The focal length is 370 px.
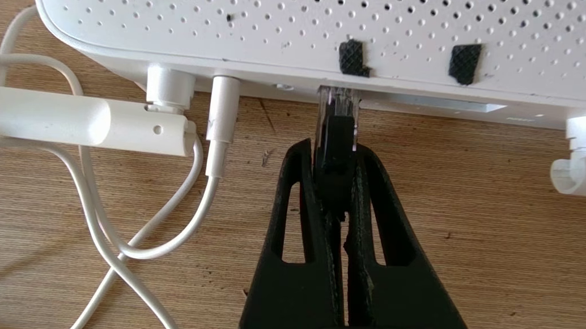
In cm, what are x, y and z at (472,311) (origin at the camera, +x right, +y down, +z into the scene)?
(7.6, 6.3, 15.5)

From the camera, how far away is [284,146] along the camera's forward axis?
0.155 meters

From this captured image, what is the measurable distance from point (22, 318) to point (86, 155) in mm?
72

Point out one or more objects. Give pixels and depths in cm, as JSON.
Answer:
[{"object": "router", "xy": [331, 11], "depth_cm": 11.3}]

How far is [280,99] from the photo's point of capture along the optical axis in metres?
0.155

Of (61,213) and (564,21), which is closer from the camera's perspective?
(564,21)

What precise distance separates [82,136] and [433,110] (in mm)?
128

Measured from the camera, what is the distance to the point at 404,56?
115 millimetres

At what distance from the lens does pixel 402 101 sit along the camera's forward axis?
137mm

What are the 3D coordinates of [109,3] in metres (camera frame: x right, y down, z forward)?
(-0.055, -0.048, 0.112)

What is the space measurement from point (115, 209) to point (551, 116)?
17.3cm

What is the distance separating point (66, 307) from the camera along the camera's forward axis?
15.0cm

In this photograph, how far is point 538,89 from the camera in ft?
0.383

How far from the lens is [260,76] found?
0.119 m

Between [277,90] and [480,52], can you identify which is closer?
[480,52]

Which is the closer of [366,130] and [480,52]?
[480,52]

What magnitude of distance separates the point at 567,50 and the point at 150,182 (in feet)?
0.513

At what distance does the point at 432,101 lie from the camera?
0.136 meters
